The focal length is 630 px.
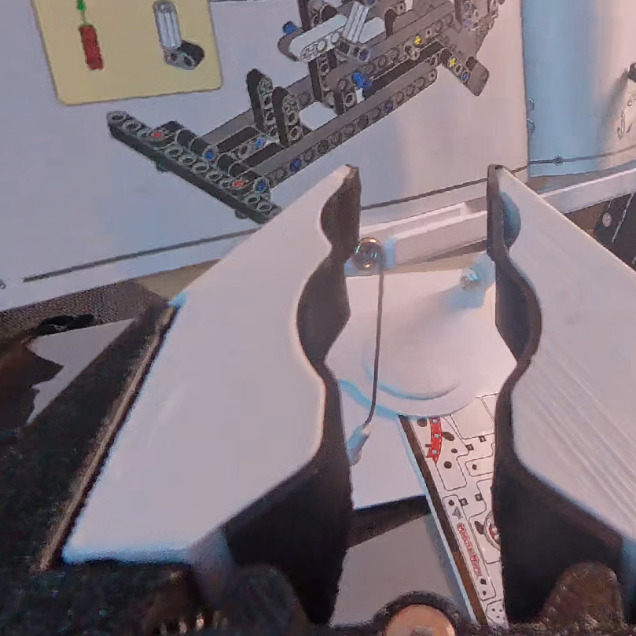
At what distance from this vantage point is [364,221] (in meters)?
0.208

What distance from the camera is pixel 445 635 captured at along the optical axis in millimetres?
55

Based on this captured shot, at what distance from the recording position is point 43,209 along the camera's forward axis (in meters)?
0.176

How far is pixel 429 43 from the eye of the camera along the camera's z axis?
203 millimetres

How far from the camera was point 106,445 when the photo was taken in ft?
0.268

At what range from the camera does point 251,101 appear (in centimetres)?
18.6

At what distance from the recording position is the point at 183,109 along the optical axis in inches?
7.11
